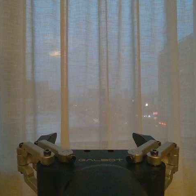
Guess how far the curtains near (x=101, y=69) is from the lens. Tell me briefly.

The curtains near (x=101, y=69) sits about 113.5 cm away.

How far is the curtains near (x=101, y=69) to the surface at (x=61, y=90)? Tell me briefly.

Straight line: 31.5 cm.

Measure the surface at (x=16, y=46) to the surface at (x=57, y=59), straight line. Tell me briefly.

It's about 29.5 cm.

